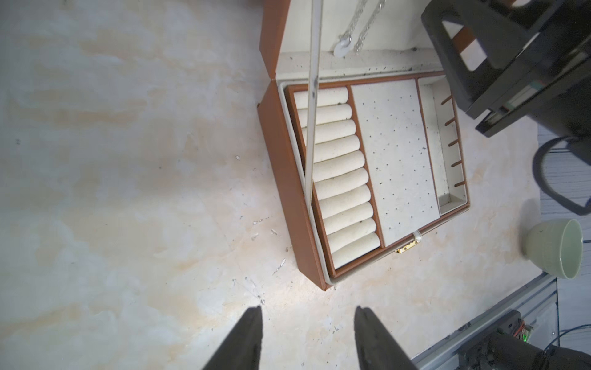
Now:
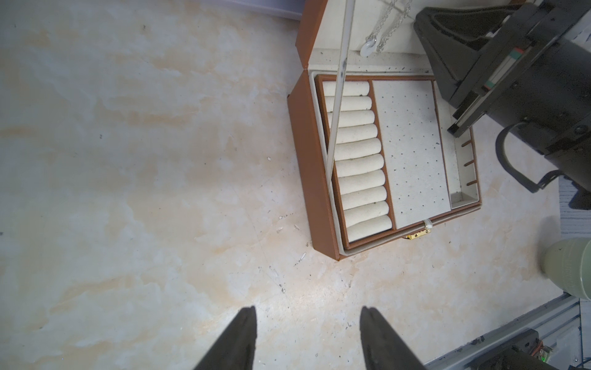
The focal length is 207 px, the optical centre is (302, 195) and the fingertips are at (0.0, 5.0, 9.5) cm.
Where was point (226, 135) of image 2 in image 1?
[183, 133]
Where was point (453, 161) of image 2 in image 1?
[440, 161]
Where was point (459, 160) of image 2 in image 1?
[446, 160]
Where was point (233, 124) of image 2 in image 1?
[191, 120]
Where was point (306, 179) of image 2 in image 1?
[282, 189]
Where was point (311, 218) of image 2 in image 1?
[288, 221]
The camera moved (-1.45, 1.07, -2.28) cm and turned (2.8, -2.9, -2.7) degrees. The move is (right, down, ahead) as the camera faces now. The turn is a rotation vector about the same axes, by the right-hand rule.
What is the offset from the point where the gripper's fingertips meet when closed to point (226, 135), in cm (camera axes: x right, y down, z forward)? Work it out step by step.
Same point in image 1: (183, 133)
Lens distortion: small
Without the rotation = (183, 133) rotated by (-2.8, 2.9, 2.7) degrees = (201, 140)
Shift in x = 201 − 226 = -25 px
Pixels from centre = 201 − 302 = -101 px
Depth = (focal length × move right − pixels from centre × move ahead) ÷ shift = (207 × (-1.45) − (-101) × (-2.28)) ÷ (-25) = (-300.15 − 230.28) ÷ (-25) = -530.43 ÷ (-25) = 21.2 cm
Right of the camera ≈ -7.8 cm
Down from the camera ≈ -5.7 cm
Offset = (right, down, depth) − fingertips = (-7.8, -5.7, 21.2) − (0.0, 5.0, 9.5) = (-7.8, -10.7, 11.7) cm
Between the fingers? no
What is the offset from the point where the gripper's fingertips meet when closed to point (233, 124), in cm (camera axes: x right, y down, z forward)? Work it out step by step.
Same point in image 1: (191, 120)
Lens distortion: small
Without the rotation = (191, 120) rotated by (-2.8, 2.9, 2.7) degrees = (209, 128)
Shift in x = 209 − 233 = -24 px
Pixels from centre = 209 − 302 = -93 px
Depth = (focal length × move right − pixels from centre × move ahead) ÷ shift = (207 × (-1.45) − (-93) × (-2.28)) ÷ (-24) = (-300.15 − 212.04) ÷ (-24) = -512.19 ÷ (-24) = 21.3 cm
Right of the camera ≈ -7.1 cm
Down from the camera ≈ -6.8 cm
Offset = (right, down, depth) − fingertips = (-7.1, -6.8, 21.3) − (0.0, 5.0, 9.5) = (-7.1, -11.8, 11.8) cm
Between the fingers? no
